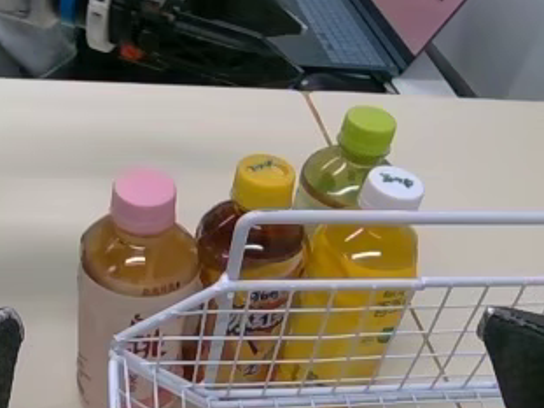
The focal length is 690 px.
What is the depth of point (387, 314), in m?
0.36
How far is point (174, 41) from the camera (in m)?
0.38
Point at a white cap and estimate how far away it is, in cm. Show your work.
Pixel: (394, 188)
Edge pixels: (362, 188), (424, 188)
Span in the image = 424 − 362 = 62 px
True span ≈ 3.1 cm
Depth = focal length × true span ÷ span in the image = 690 × 3.1 ÷ 62 = 34.5 cm
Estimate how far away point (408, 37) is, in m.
1.15
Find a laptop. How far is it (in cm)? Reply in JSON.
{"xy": [369, 27], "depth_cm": 123.1}
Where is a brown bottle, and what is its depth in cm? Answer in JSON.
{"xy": [265, 175], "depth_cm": 34.8}
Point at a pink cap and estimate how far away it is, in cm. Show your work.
Pixel: (144, 196)
Edge pixels: (112, 201), (175, 201)
Span in the image = 175 − 112 = 63 px
True span ≈ 3.0 cm
Depth = focal length × true span ÷ span in the image = 690 × 3.0 ÷ 63 = 32.9 cm
